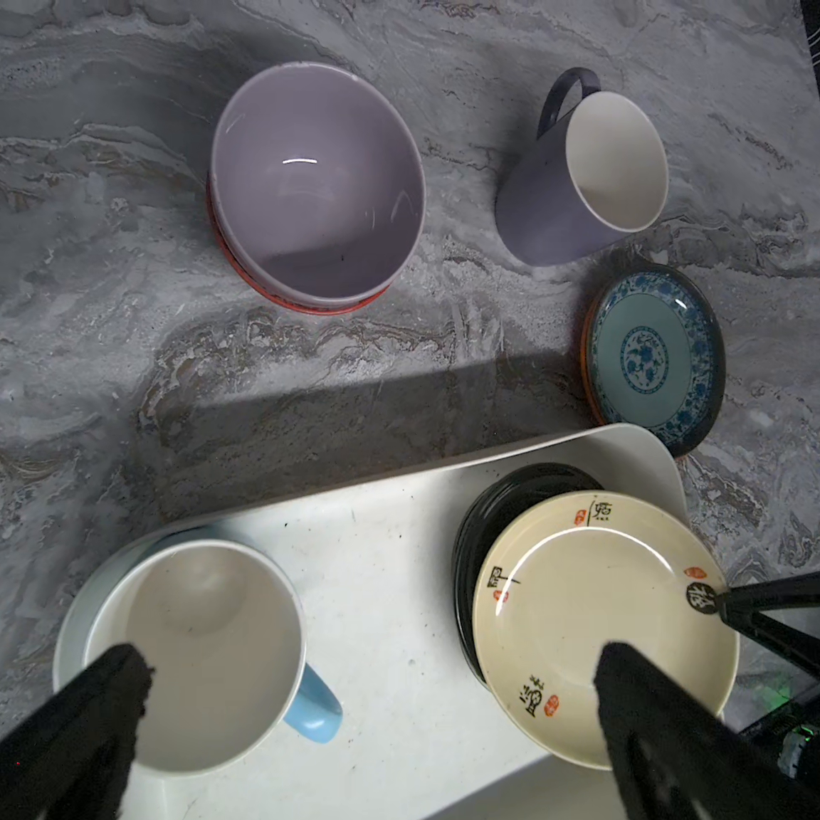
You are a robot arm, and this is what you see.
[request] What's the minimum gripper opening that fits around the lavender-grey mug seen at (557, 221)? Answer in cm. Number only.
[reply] 9.6
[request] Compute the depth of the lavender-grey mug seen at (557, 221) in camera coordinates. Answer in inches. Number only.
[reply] 12.7
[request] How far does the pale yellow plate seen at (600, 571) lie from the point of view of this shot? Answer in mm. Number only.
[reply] 318
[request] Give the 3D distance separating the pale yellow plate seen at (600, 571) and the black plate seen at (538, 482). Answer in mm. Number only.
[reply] 66
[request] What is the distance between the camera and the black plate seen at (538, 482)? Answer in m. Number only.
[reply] 0.329
